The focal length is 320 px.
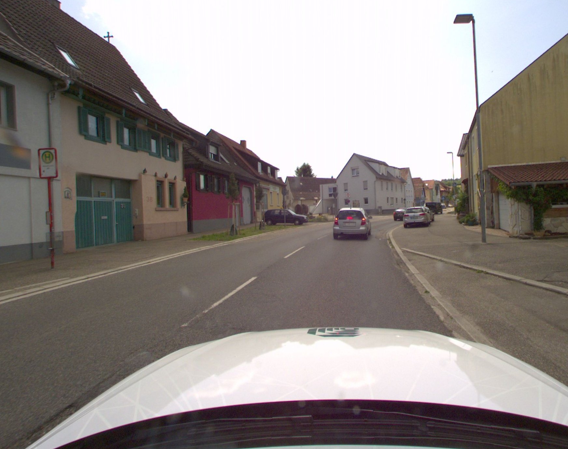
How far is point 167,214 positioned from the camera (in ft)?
60.9

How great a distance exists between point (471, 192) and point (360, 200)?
32.0 metres

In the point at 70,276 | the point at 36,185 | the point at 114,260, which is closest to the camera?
the point at 70,276

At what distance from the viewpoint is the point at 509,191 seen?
1136cm

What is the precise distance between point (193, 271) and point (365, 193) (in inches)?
1999

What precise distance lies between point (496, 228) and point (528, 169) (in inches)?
132

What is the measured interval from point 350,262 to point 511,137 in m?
13.6

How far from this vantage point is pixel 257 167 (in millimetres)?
35686

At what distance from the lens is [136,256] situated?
36.5 feet

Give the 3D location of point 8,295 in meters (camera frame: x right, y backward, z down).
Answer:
(-4.91, -6.63, 1.25)

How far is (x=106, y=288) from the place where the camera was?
22.9ft

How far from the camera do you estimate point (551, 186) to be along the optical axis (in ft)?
35.5

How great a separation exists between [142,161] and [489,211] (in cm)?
1863

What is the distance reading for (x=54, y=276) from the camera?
8261mm

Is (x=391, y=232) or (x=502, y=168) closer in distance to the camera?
(x=502, y=168)

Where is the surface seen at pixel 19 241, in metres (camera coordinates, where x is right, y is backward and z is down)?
(-7.90, -10.96, 0.48)

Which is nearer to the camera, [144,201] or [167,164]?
[144,201]

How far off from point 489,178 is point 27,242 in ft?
66.4

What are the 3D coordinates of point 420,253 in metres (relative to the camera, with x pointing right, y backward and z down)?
(4.48, -9.76, 0.95)

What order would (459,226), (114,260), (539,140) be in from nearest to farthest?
(114,260) < (539,140) < (459,226)

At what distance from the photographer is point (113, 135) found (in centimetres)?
1491

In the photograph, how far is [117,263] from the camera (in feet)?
32.7

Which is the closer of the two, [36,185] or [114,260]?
[114,260]
